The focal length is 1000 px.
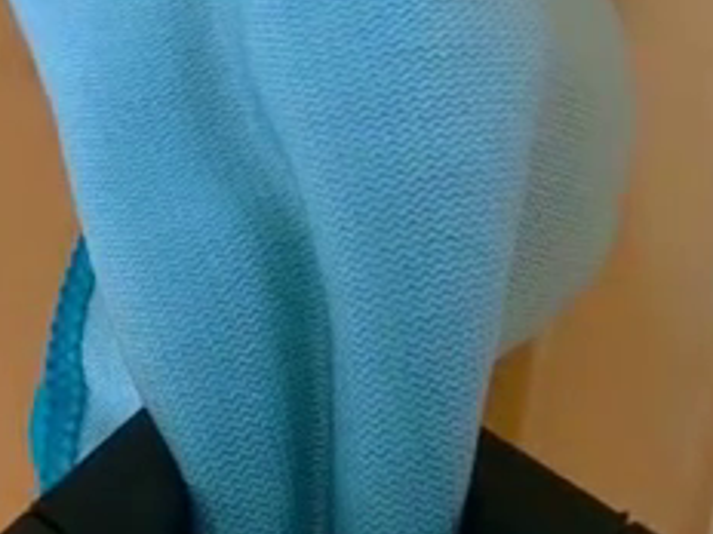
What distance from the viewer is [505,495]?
8.0 centimetres

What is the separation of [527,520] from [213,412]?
0.99 inches

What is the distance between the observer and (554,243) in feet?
0.321

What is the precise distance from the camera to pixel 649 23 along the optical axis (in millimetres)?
138

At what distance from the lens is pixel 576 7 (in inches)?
3.72

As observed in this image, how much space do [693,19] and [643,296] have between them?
37mm

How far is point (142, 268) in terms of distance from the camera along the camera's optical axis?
83mm

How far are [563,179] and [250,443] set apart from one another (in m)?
0.039

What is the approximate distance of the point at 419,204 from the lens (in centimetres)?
7.9

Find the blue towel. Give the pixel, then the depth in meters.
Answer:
(299, 102), 0.081 meters

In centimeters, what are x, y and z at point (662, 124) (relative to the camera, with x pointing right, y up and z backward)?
(4.0, 1.9, -14.0)

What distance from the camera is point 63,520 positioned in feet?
0.228

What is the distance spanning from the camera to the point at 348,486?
8.0 centimetres

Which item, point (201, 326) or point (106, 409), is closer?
point (201, 326)

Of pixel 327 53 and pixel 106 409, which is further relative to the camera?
pixel 106 409

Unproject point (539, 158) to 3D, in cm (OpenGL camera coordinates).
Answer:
(1.6, 1.0, -9.1)

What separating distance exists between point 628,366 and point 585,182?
5.6 centimetres
